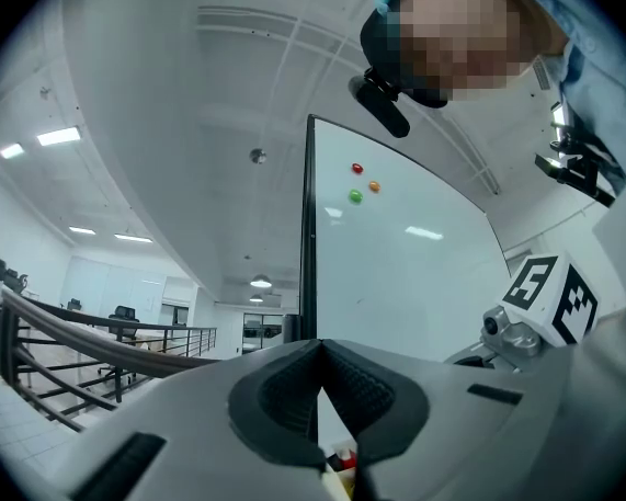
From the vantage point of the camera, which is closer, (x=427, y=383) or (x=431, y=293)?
(x=427, y=383)

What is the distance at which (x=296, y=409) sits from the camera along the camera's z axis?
0.217 ft

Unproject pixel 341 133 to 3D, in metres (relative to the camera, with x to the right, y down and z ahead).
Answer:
(0.082, -0.357, 0.442)

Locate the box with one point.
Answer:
(340, 478)

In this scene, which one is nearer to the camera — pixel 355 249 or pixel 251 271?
pixel 355 249

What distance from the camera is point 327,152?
36.3 centimetres

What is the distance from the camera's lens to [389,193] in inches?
14.68

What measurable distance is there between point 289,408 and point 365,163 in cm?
48.0

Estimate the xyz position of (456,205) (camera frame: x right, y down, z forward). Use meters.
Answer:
(0.596, -0.199, 0.547)

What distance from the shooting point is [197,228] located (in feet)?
9.22

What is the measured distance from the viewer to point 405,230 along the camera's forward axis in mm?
328

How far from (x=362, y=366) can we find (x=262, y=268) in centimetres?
469.5

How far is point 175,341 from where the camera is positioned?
2.77 metres

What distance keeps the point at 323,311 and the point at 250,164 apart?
285.6cm

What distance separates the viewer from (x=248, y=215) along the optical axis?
10.873 ft

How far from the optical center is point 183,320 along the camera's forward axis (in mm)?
3547

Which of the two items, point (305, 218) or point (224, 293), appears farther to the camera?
point (224, 293)

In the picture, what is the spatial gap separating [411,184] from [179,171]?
2.76m
